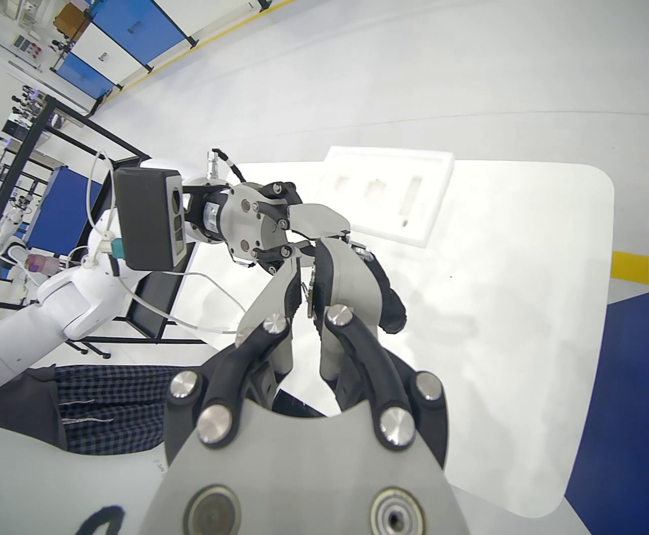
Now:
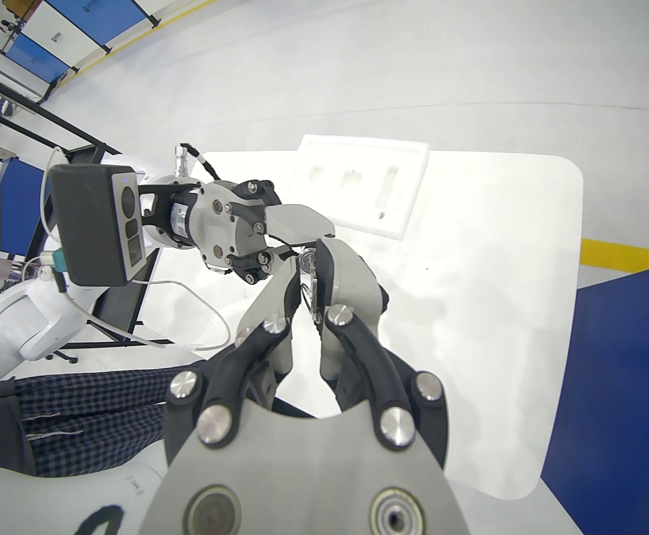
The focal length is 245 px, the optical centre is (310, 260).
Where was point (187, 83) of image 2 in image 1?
[222, 100]
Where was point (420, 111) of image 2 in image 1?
[446, 121]
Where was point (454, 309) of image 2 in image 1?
[478, 318]
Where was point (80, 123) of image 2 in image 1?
[125, 136]
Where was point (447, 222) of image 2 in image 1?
[472, 230]
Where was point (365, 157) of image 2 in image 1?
[389, 167]
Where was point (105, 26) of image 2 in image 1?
[148, 47]
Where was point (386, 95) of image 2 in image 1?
[412, 107]
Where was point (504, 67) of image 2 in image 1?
[534, 77]
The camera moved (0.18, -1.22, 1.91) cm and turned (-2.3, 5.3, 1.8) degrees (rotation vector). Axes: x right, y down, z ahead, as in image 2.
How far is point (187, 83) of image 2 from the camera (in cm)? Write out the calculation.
Match in image 1: (222, 100)
Lens distortion: too large to triangulate
Estimated depth ≈ 215.1 cm
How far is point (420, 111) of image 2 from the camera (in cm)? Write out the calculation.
Match in image 1: (446, 121)
Lens distortion: too large to triangulate
Estimated depth ≈ 121.6 cm
